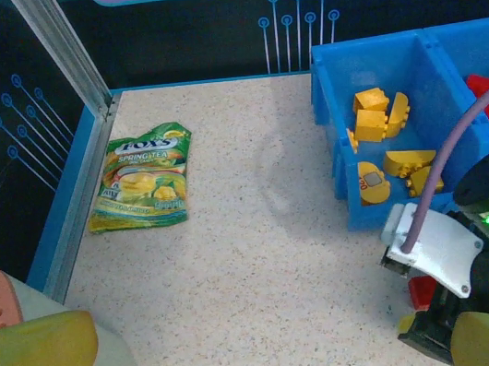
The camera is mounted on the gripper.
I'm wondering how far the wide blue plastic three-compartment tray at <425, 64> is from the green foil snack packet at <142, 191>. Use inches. 16.1 inches
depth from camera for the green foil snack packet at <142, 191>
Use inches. 19.3 inches
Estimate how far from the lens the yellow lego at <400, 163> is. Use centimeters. 46.1 centimeters
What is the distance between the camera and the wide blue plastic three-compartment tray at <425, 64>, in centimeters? 45.7 centimeters
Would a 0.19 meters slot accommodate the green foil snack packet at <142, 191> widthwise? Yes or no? Yes
